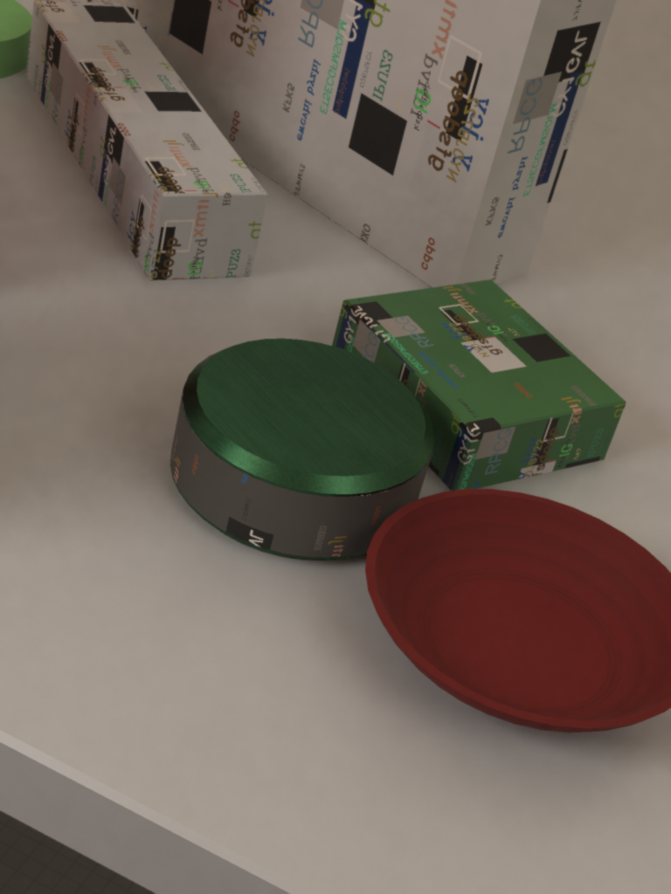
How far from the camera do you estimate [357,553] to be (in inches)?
20.34

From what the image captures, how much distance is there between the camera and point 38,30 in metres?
0.736

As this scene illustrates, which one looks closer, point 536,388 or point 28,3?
point 536,388

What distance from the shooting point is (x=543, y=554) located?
1.736 ft

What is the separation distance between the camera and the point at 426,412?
0.544 meters

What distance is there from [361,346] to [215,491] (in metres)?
0.113

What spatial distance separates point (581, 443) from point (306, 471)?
13.3 centimetres

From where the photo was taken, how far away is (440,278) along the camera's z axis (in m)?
0.673

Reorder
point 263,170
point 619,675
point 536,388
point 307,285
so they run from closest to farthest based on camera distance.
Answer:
1. point 619,675
2. point 536,388
3. point 307,285
4. point 263,170

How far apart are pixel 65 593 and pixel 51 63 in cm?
32.9

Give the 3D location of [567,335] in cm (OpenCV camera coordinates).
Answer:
(9.7, -4.7, 67.1)

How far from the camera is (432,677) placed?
455mm

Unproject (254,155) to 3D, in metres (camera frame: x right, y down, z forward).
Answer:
(-0.037, -0.133, 0.730)

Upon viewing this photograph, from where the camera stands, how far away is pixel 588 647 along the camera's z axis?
0.505 meters

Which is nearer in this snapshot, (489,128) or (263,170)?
(489,128)

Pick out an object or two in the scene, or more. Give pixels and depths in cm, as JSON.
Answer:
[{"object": "can", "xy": [298, 447], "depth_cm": 50.5}]

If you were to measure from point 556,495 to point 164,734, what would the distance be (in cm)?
19.4

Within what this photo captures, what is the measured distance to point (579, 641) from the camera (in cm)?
50.6
